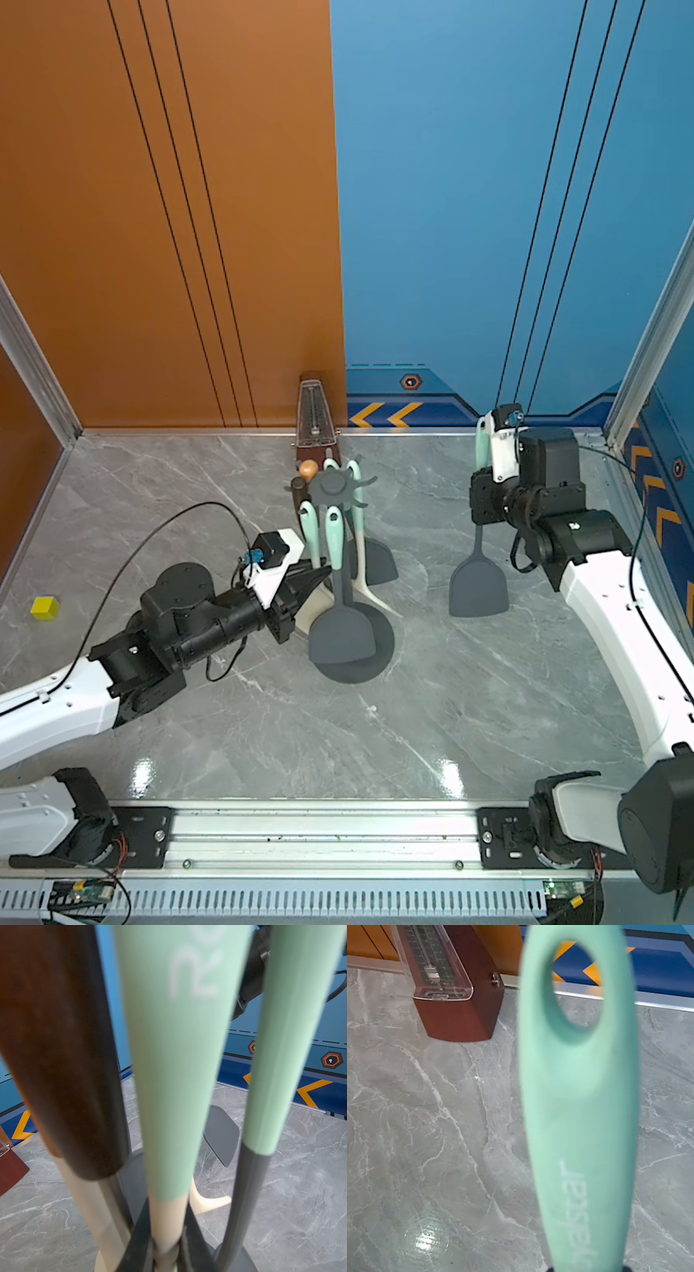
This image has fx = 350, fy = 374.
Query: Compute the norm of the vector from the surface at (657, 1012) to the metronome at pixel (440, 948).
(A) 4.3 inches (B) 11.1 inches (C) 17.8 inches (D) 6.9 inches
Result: (B) 11.1 inches
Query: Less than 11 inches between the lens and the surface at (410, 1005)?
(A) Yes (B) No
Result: (B) No
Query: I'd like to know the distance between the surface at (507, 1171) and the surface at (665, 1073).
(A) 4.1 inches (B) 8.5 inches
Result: (B) 8.5 inches
